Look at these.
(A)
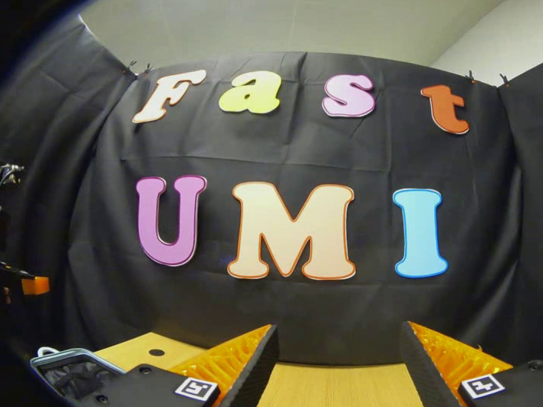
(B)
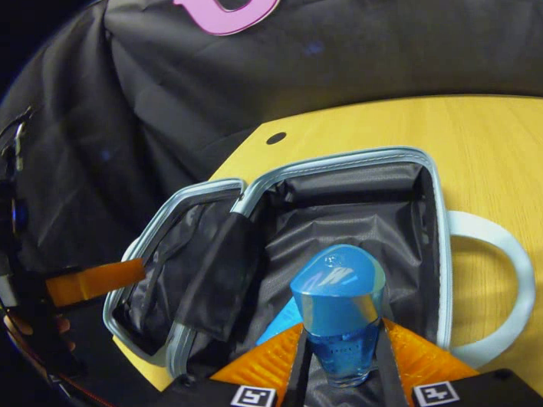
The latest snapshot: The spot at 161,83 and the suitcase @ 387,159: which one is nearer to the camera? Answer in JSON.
{"answer": "suitcase @ 387,159"}
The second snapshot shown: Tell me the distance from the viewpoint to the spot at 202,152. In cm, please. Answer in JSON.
{"answer_cm": 88.1}
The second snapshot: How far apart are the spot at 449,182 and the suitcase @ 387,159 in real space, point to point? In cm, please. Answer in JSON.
{"answer_cm": 11.8}
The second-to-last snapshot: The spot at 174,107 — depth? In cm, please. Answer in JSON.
{"answer_cm": 88.9}
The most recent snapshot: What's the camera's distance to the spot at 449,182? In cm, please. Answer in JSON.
{"answer_cm": 27.5}
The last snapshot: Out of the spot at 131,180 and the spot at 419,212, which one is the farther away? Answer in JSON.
{"answer": "spot at 131,180"}
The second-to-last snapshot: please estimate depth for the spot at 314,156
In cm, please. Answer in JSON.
{"answer_cm": 75.4}
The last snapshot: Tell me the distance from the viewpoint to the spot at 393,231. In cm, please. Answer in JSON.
{"answer_cm": 25.6}
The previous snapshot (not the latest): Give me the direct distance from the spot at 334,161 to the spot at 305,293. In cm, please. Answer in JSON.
{"answer_cm": 45.8}
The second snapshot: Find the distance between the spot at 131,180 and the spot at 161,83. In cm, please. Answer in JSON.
{"answer_cm": 36.9}
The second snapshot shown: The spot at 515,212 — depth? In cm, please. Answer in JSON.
{"answer_cm": 18.6}
